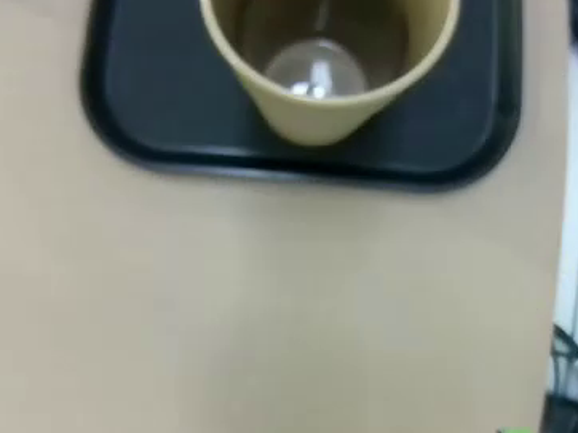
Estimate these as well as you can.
Operator: In this picture, how far from the camera is pixel column 518, row 11?
Robot: around 33.1 cm
Operator: Estimate the camera's range to pixel column 473, row 106.
Robot: around 33.8 cm
Operator: Give the depth of pixel column 205, row 307 relative to the camera.
Robot: around 33.6 cm
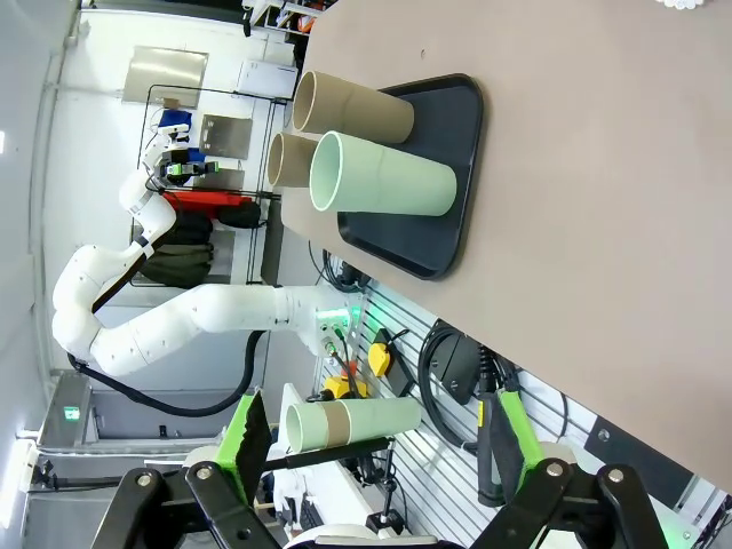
Operator: In this picture, how far from the camera is the mint cup located at column 383, row 174?
Robot: around 42.2 cm
Operator: Estimate the camera's range to pixel column 245, row 470.
Robot: around 10.9 cm
Operator: Give the depth of the tray located at column 462, row 124 relative to the camera.
Robot: around 46.8 cm
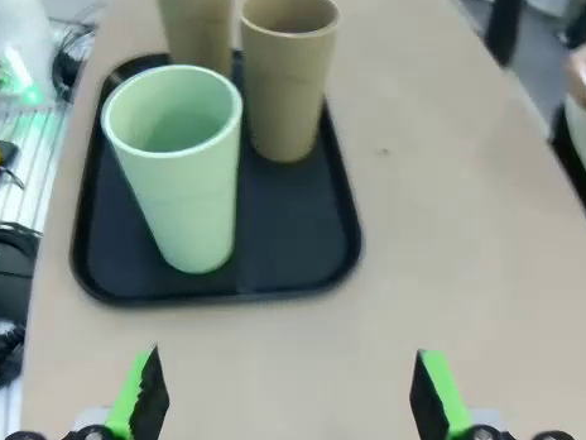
Operator: In this picture, how far from the camera is the mint cup located at column 181, row 161?
Robot: around 25.7 cm
Operator: Estimate the camera's range to pixel column 513, row 140.
Robot: around 52.5 cm
Operator: Give the depth of pixel column 73, row 77 relative to the camera.
Robot: around 71.0 cm
